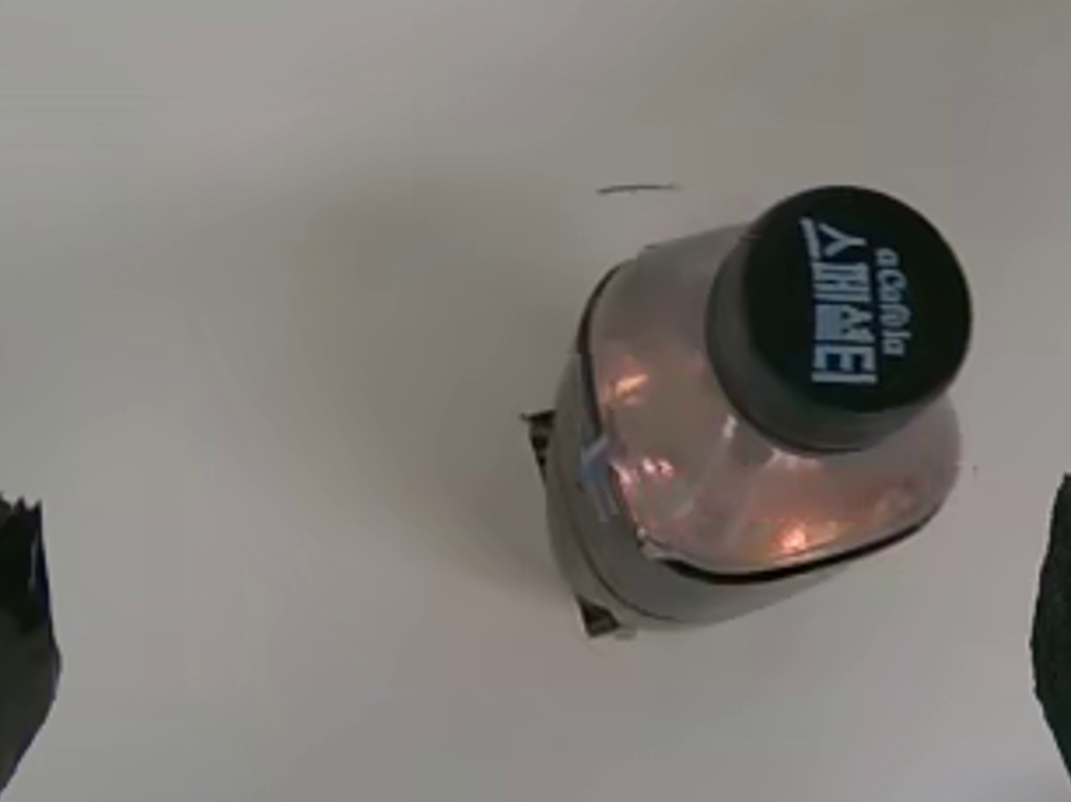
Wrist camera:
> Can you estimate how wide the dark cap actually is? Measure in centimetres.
4.1cm.
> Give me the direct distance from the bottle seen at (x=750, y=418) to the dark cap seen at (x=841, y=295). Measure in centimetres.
2.5cm.
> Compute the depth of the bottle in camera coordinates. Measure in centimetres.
21.7cm.
